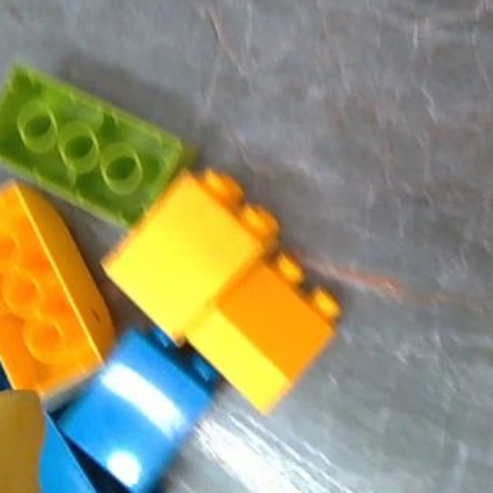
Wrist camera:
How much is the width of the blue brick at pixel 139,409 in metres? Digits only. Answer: 0.041
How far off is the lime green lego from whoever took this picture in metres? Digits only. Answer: 0.191
